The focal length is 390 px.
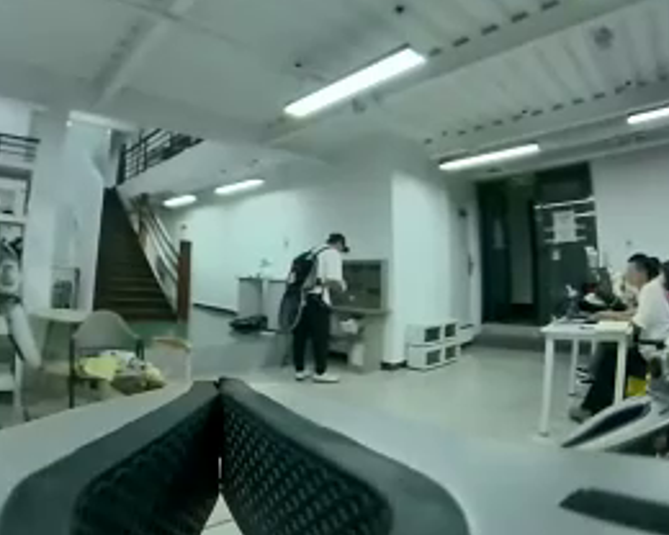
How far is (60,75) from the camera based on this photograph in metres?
2.625

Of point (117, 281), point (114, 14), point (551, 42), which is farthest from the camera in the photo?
point (117, 281)

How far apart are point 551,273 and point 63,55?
22.715 ft

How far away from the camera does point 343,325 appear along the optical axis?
471.2 centimetres

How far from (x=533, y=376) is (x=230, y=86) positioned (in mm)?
4384

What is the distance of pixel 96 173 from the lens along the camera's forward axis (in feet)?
14.877

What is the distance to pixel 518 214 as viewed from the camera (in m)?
6.536

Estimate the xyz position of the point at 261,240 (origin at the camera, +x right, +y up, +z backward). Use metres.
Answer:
(-1.080, 0.392, -5.816)

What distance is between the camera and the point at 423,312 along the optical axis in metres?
5.253

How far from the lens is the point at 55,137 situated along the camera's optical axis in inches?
105.24

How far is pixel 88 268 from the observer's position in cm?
445.6

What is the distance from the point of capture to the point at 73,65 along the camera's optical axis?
2.530 meters

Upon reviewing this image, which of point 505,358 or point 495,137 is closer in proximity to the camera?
point 495,137

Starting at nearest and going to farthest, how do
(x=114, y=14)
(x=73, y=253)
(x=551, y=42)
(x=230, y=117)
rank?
1. (x=114, y=14)
2. (x=551, y=42)
3. (x=230, y=117)
4. (x=73, y=253)

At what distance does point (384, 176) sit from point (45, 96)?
12.668ft

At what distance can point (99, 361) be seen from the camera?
2.189m

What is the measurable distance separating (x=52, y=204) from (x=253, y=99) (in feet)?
7.334

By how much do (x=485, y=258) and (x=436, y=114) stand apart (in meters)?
3.178

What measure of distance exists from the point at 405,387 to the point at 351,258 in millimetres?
1680

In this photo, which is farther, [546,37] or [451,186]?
[451,186]

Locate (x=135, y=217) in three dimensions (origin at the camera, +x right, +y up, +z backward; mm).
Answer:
(-3199, 753, -5717)

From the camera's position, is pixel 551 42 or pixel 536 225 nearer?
pixel 551 42

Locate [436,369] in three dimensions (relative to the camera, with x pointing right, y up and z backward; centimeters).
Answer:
(122.2, -120.9, -486.8)
